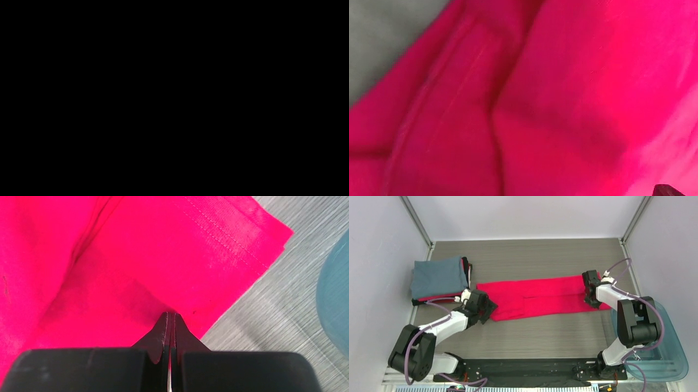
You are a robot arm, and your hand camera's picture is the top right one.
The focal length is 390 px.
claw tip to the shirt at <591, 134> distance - 2.5 centimetres
